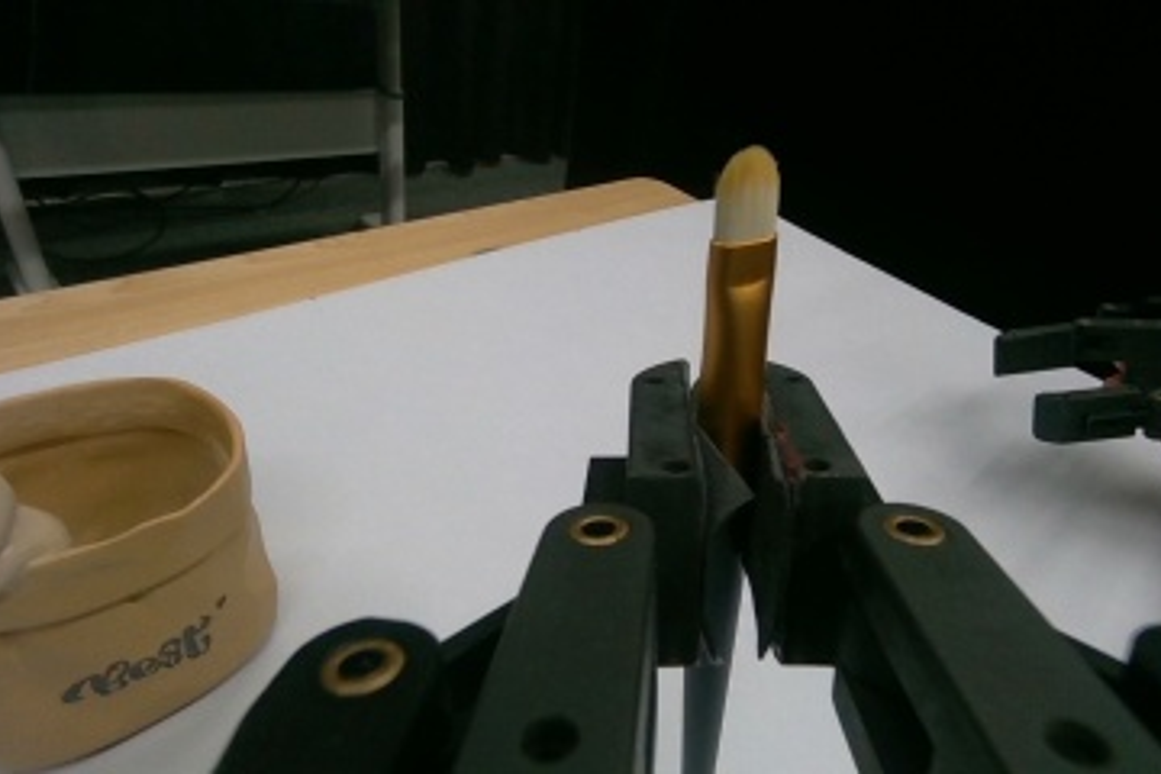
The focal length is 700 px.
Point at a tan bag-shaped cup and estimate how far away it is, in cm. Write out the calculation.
Pixel: (133, 617)
Edges: (24, 574), (272, 574)
Size in the image = 272 - 24 = 248 px
Real size: about 6.7 cm
Distance = focal length * real size / size in the image = 700 * 6.7 / 248 = 18.9 cm
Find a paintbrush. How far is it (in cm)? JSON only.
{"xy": [743, 262], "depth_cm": 8.8}
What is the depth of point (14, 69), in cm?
135.5
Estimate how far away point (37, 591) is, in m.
0.15
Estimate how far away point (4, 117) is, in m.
1.22
